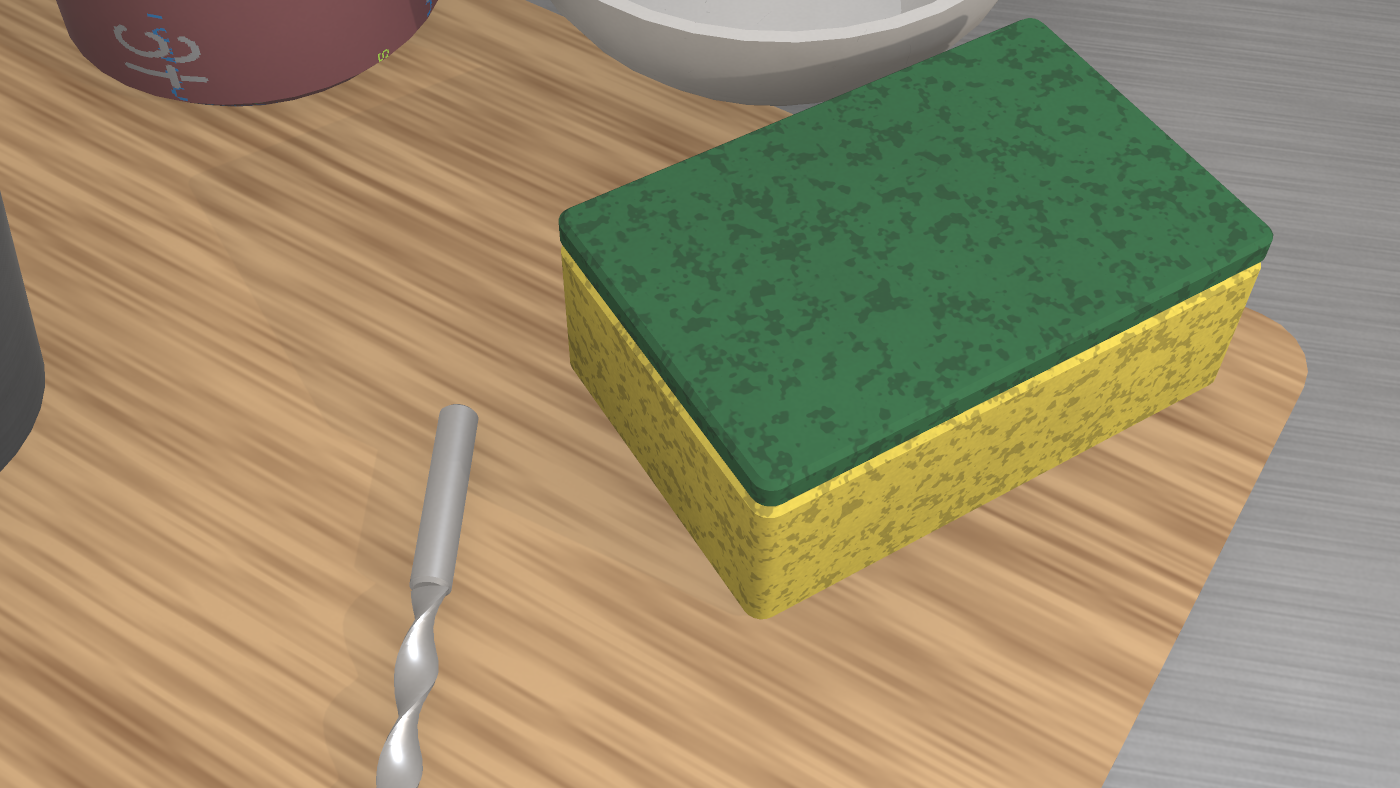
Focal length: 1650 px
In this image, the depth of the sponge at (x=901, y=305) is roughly 255mm.
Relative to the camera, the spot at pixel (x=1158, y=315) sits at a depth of 264mm.
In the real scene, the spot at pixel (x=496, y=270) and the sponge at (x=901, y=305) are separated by 90mm, point to point.
